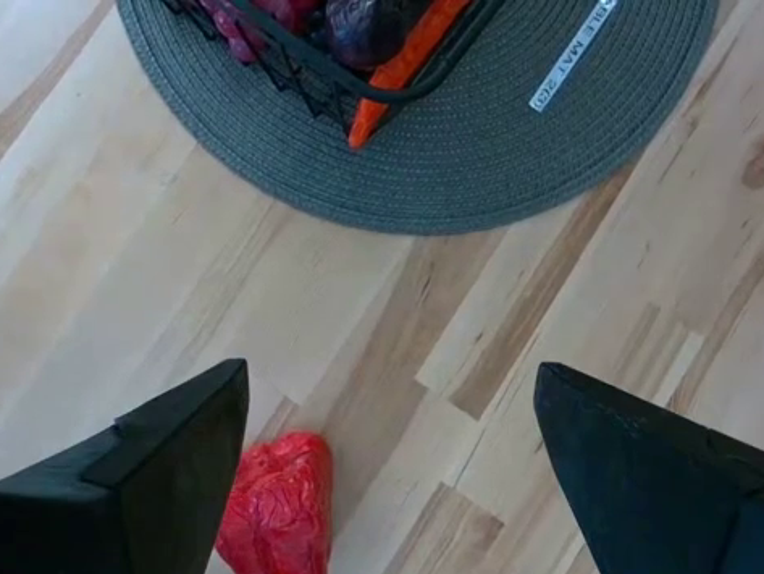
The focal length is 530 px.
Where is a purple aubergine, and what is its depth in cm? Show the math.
Location: (378, 42)
Edges: (328, 34), (406, 34)
Size in the image = 406 - 328 = 78 px
True size ~ 3.5 cm
Distance from the camera = focal length * true size / size in the image = 530 * 3.5 / 78 = 23.8 cm
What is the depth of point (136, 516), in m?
0.061
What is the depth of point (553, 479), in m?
0.295
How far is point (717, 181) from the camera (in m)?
0.309
